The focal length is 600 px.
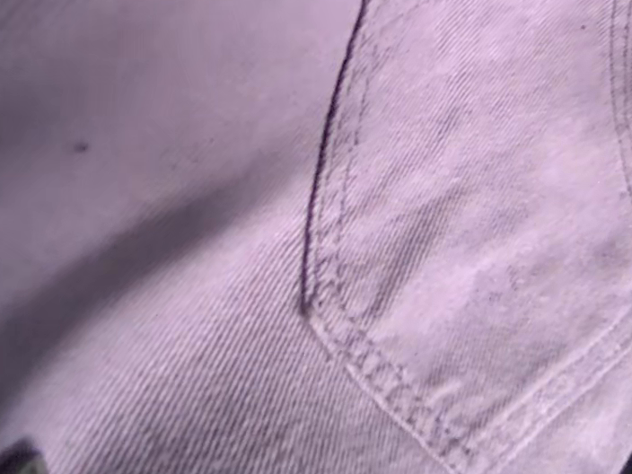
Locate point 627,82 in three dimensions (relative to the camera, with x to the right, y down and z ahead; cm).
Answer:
(9.8, -4.6, 17.9)

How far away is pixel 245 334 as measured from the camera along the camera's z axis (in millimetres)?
120

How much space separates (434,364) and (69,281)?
0.09m

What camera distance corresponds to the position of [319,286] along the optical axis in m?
0.13

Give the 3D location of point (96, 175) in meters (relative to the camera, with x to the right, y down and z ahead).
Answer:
(-0.033, -0.009, 0.094)

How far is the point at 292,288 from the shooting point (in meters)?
0.12

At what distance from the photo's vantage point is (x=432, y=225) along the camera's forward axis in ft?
0.47

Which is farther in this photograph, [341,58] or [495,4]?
[495,4]

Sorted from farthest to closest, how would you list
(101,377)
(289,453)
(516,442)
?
1. (516,442)
2. (289,453)
3. (101,377)

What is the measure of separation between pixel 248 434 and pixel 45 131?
64mm

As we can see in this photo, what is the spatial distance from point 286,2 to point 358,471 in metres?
0.09

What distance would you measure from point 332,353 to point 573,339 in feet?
0.27

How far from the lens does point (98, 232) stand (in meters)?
0.10

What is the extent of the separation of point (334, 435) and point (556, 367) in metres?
0.07

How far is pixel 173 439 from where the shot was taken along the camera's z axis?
0.367 feet

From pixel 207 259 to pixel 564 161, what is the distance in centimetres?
10.9

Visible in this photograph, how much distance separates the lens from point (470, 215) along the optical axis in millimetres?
150

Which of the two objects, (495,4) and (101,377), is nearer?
(101,377)

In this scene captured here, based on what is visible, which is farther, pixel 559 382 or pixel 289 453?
pixel 559 382

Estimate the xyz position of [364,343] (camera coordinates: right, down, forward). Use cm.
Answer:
(1.1, 2.0, 13.5)

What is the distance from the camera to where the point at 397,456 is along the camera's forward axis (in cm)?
14.1

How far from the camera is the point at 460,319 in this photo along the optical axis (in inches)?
5.96

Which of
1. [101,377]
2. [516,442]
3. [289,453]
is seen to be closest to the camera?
[101,377]
